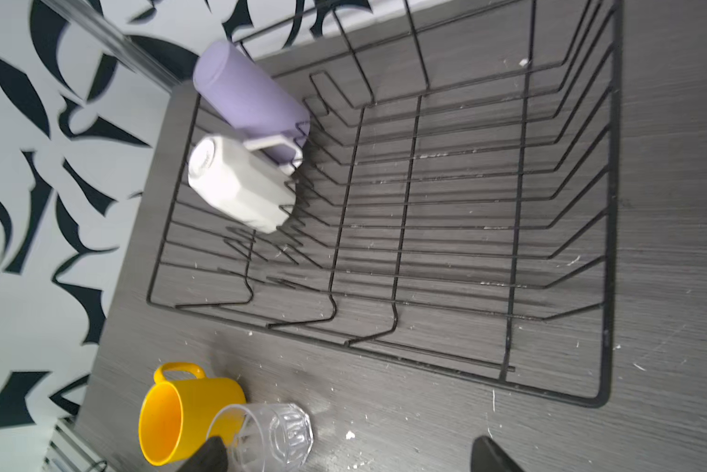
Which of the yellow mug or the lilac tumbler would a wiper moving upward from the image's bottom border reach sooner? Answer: the yellow mug
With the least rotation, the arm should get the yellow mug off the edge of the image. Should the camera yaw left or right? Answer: right
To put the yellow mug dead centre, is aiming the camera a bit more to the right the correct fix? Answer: no
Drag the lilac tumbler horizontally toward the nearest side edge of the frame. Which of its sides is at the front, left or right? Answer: left
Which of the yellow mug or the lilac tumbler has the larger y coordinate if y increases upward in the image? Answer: the lilac tumbler
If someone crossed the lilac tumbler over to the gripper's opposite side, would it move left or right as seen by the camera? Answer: right
